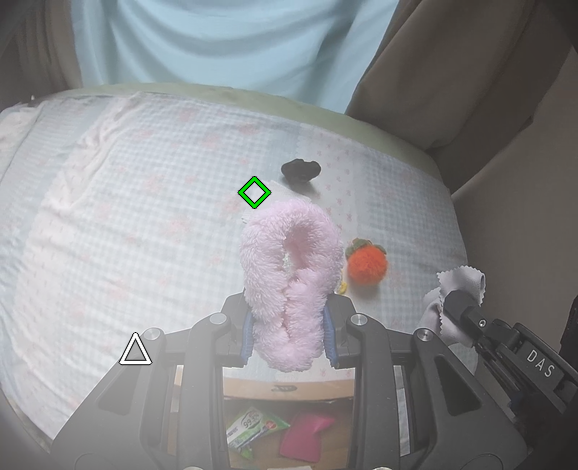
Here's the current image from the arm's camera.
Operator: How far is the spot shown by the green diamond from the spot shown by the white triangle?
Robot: 38.5 centimetres
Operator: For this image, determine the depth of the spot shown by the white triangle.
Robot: 5.2 centimetres
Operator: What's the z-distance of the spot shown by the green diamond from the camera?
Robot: 42.4 centimetres
